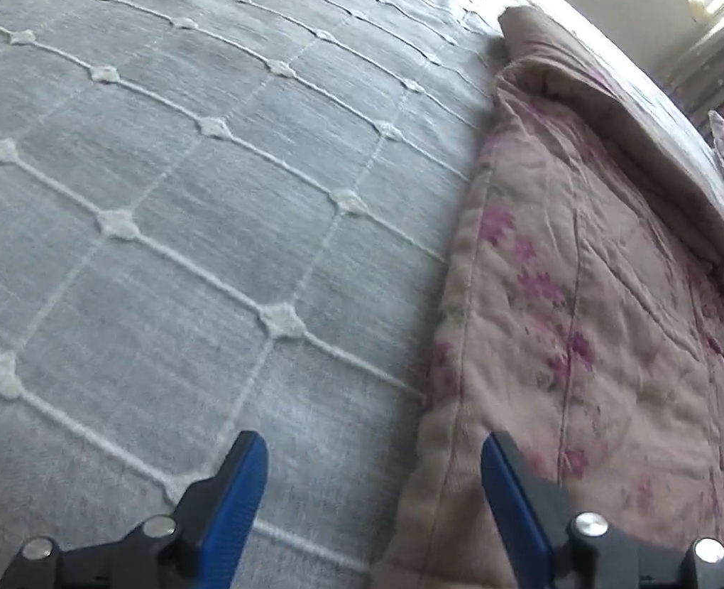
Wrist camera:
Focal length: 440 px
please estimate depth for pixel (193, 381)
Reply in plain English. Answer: Its depth is about 12.9 cm.
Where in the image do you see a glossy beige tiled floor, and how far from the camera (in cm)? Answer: I don't see any glossy beige tiled floor in this image.
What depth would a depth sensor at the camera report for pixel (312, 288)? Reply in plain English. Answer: About 16.6 cm from the camera.
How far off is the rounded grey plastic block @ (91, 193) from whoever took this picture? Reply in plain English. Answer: I can't find the rounded grey plastic block in this picture.
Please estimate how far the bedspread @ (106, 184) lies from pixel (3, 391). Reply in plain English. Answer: Approximately 8.7 cm.
